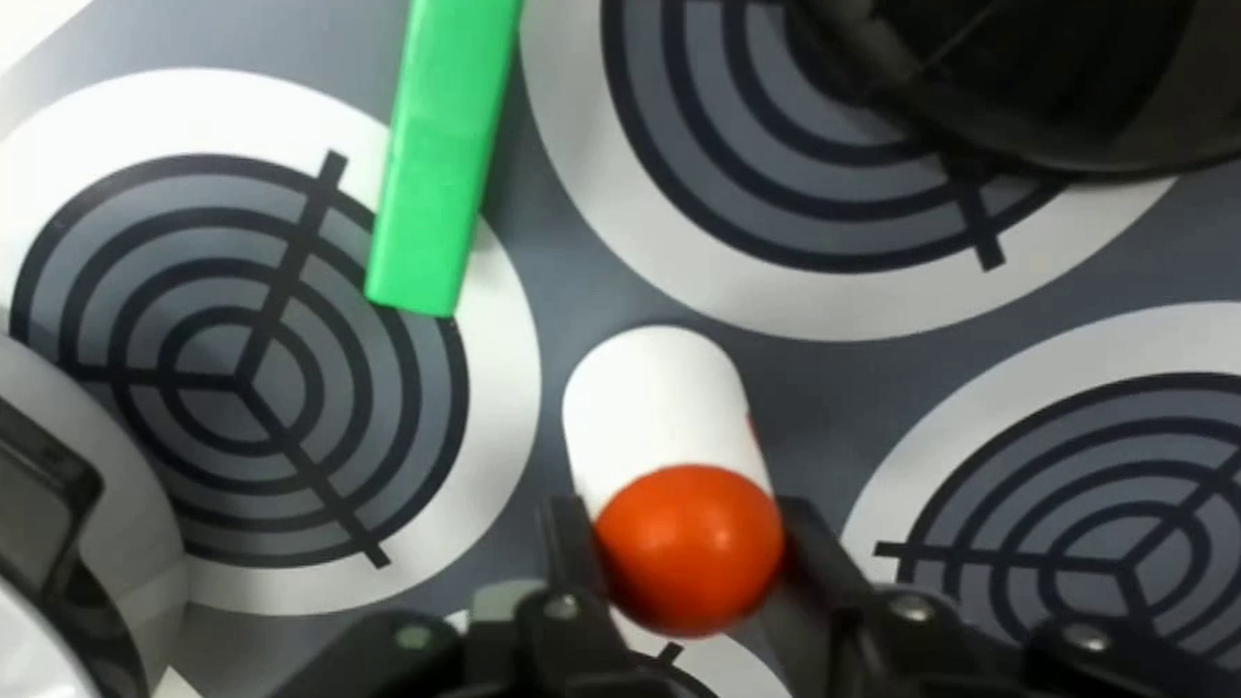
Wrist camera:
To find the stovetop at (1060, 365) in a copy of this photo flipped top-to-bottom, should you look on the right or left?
right

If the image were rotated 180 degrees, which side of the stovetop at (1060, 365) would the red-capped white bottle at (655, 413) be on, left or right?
right

